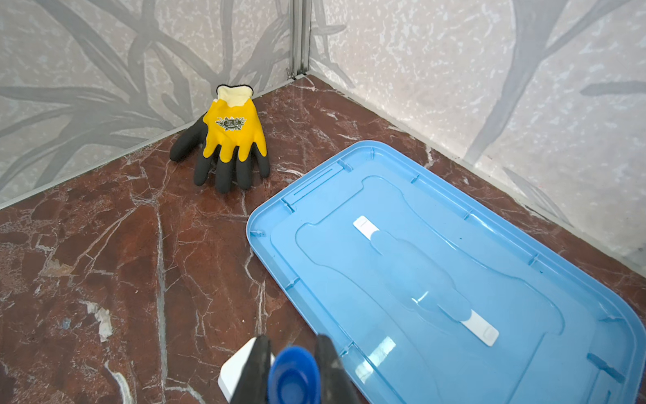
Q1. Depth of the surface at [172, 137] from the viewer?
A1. 41.8 cm

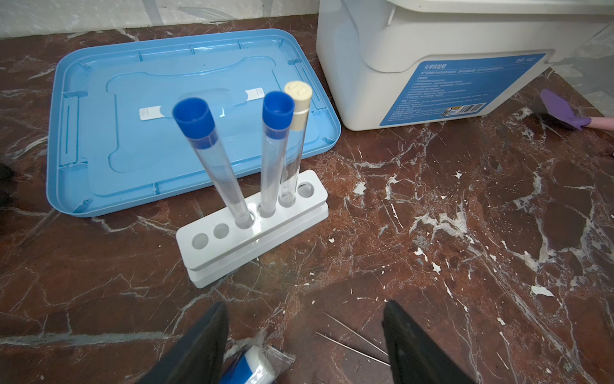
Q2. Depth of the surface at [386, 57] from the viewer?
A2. 21.1 cm

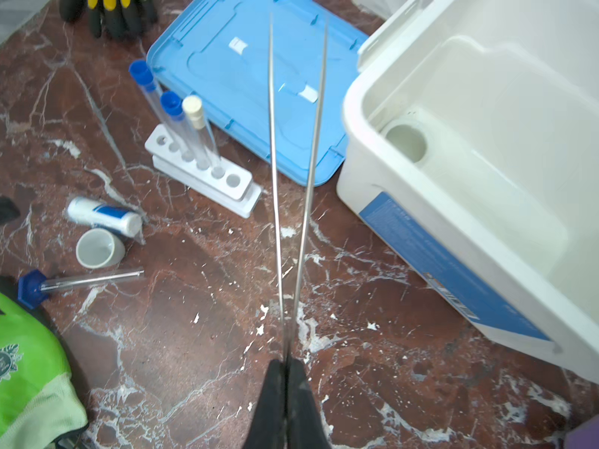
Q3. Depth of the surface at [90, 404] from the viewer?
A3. 28.6 cm

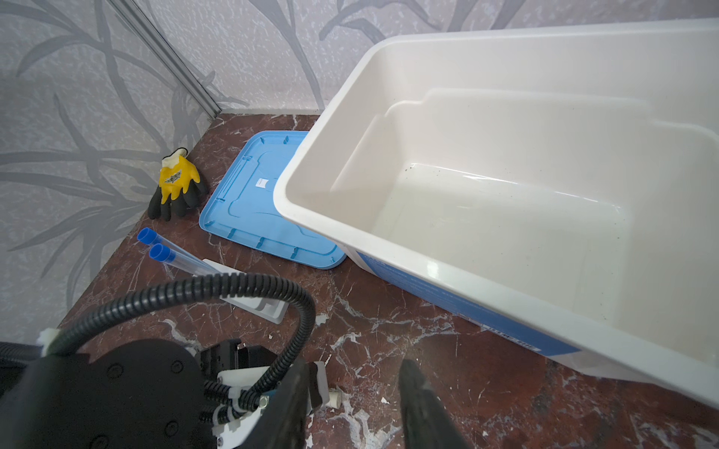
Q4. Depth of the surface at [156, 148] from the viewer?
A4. 67.9 cm

